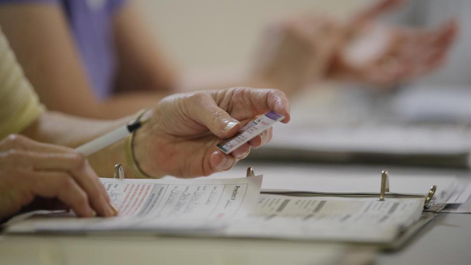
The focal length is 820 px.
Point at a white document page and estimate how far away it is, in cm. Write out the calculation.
Position in the image: (162, 204)
Edge pixels: (7, 228), (258, 193)
Apparent size = sqrt((258 - 7)^2 + (228 - 193)^2) = 253 px
Physical size: about 27.3 cm
Depth = focal length * physical size / apparent size = 820 * 27.3 / 253 = 88.5 cm
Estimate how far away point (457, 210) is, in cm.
92.4
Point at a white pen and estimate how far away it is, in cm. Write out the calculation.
Position in the image: (109, 138)
Edge pixels: (78, 152), (145, 120)
Apparent size = sqrt((145 - 78)^2 + (152 - 120)^2) = 74 px
Physical size: about 9.2 cm
Depth = focal length * physical size / apparent size = 820 * 9.2 / 74 = 101.9 cm
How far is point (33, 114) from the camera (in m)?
1.123
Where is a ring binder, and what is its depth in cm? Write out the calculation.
Position in the image: (383, 188)
Edge pixels: (115, 171), (434, 195)
Apparent size = sqrt((434 - 115)^2 + (195 - 171)^2) = 320 px
Physical size: about 35.7 cm
Depth = focal length * physical size / apparent size = 820 * 35.7 / 320 = 91.5 cm
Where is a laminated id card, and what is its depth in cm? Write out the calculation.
Position in the image: (250, 132)
Edge pixels: (220, 150), (279, 114)
Apparent size = sqrt((279 - 220)^2 + (150 - 114)^2) = 69 px
Physical size: about 7.4 cm
Depth = focal length * physical size / apparent size = 820 * 7.4 / 69 = 87.9 cm
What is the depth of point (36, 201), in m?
0.910
